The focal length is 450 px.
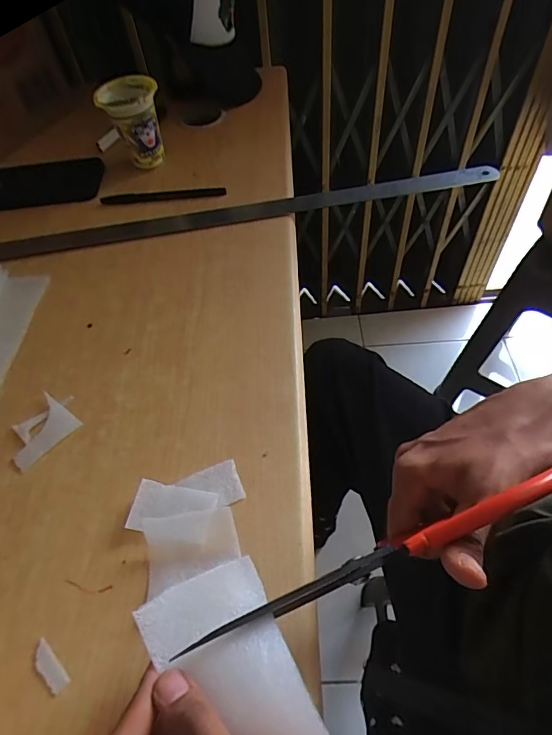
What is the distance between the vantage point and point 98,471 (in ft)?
1.077

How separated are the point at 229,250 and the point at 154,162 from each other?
0.179m

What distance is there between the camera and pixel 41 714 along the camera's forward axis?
0.816ft

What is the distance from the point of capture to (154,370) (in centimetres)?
37.7

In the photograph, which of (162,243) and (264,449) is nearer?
(264,449)

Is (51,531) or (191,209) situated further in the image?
(191,209)

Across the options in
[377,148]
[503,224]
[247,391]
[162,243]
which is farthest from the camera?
[503,224]

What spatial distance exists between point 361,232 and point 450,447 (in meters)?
0.968

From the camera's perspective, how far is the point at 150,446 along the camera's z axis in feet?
1.106

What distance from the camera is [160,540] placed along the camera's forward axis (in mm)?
291

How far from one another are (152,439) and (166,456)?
1.9 cm

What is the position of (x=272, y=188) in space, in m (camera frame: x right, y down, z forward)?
(-0.004, -0.203, 0.506)

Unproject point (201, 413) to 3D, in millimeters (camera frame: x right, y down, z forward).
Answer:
(-59, 36, 350)

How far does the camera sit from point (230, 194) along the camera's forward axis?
50.7 cm

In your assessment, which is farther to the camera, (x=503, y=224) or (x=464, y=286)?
(x=464, y=286)

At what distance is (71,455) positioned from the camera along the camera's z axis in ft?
1.103

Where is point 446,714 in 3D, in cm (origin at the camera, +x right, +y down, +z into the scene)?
(14.6, 29.7, 38.2)

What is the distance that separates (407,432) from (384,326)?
77.1 centimetres

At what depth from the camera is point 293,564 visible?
11.14 inches

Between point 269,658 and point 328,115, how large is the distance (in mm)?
920

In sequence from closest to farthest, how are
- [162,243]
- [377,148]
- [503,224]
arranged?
[162,243] → [377,148] → [503,224]

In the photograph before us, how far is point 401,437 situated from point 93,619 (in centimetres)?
45.0

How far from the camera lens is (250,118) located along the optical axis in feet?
1.903
